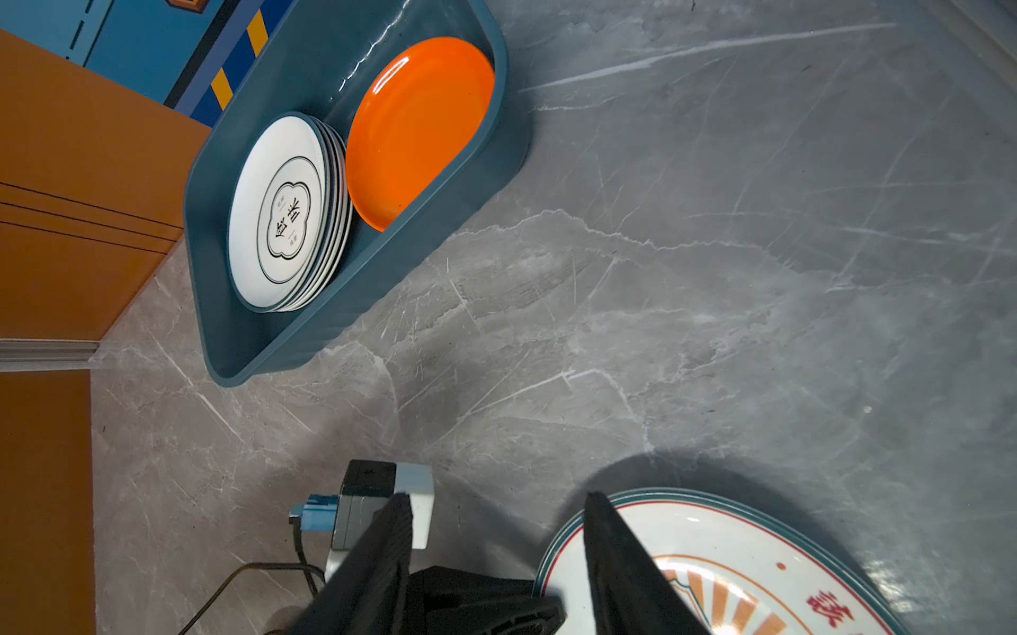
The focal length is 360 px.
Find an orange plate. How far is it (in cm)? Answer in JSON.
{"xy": [425, 102], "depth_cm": 29.5}
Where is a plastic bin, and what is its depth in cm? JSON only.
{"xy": [333, 43], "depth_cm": 33.1}
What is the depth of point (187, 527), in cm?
45.7
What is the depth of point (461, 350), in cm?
27.7
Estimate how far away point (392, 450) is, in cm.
30.2
